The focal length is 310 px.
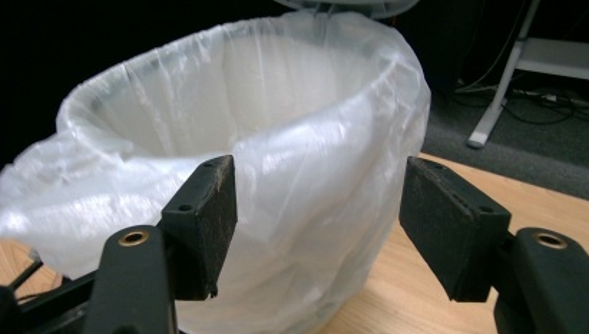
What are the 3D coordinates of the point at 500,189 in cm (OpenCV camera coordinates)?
(27.8, 3.1, 41.8)

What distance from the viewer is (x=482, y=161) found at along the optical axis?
53.91 inches

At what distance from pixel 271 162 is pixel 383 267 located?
27.5 centimetres

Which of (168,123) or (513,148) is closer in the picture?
(168,123)

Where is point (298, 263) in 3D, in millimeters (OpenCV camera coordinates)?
(2, 47, 152)

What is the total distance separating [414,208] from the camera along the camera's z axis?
0.10m

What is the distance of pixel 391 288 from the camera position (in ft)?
1.08

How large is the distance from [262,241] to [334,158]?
1.81 inches

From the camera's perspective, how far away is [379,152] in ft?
0.53

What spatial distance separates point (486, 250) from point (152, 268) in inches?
2.83

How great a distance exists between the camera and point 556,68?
1.40m

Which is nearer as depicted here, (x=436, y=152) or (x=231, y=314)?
(x=231, y=314)

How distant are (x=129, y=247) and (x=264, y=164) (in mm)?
67

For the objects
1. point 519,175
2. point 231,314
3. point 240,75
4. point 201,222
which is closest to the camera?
point 201,222

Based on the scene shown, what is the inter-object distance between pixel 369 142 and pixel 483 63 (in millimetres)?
1925

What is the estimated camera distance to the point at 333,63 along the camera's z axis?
252mm

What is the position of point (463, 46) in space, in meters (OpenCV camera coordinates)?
(0.765, -0.545, 1.406)

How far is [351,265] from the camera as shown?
0.696ft

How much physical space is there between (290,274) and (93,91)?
0.593 feet

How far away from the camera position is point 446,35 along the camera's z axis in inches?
56.25

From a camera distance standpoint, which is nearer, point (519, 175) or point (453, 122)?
point (519, 175)

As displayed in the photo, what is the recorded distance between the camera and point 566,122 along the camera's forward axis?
1.52 metres

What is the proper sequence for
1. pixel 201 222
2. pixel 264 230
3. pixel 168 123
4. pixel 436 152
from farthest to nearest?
pixel 436 152 > pixel 168 123 > pixel 264 230 > pixel 201 222
